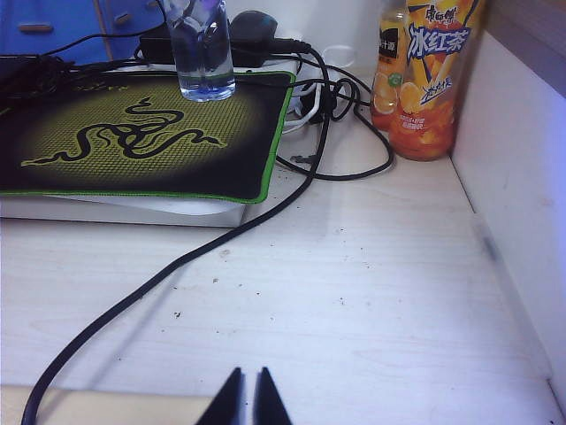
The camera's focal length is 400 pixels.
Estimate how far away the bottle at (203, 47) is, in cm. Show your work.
True span ≈ 5.3 cm
Opposite edges: (174, 53), (229, 43)
Apparent span = sqrt((229 - 174)^2 + (53 - 43)^2) = 56 px
Depth = focal length * true span / apparent span = 400 * 5.3 / 56 = 37.9 cm
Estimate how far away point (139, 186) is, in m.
0.29
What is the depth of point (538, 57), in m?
0.27
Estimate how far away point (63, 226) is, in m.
0.35
